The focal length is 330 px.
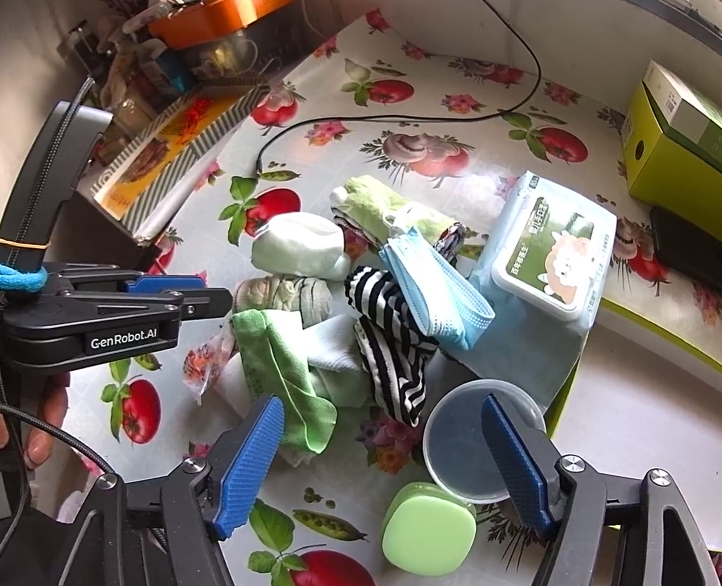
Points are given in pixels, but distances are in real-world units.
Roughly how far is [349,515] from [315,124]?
43.8 cm

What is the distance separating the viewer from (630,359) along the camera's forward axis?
0.201 metres

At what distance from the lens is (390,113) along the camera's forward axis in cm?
38.6

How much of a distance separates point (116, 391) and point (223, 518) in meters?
0.333

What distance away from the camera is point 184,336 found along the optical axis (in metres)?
0.295

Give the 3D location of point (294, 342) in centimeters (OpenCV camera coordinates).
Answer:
(-4.0, 3.0, 19.5)

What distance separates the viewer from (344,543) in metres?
0.190

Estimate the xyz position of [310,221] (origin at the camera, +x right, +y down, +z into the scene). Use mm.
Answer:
(-37, -53, 236)

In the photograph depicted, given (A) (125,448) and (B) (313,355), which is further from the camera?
(A) (125,448)

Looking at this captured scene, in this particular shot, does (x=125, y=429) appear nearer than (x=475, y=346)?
No

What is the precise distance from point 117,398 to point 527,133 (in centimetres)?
57.2

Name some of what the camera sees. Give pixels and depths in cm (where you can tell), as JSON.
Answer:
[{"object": "blue face mask", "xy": [435, 290], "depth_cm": 17.5}, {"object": "striped black-and-white cloth", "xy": [389, 338], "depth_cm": 20.1}, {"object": "yellow-edged tray", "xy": [665, 418]}, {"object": "wet-wipe pack", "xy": [552, 263], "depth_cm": 18.5}, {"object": "round lidded tub", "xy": [461, 445], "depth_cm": 16.0}, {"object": "green case", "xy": [429, 530], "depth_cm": 13.8}]

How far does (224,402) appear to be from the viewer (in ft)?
0.843

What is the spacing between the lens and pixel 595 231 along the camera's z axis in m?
0.191

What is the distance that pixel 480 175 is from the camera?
12.29 inches

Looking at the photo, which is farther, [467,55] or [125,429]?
[467,55]

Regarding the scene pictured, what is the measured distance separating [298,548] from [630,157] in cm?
52.7

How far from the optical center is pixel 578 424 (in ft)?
0.632
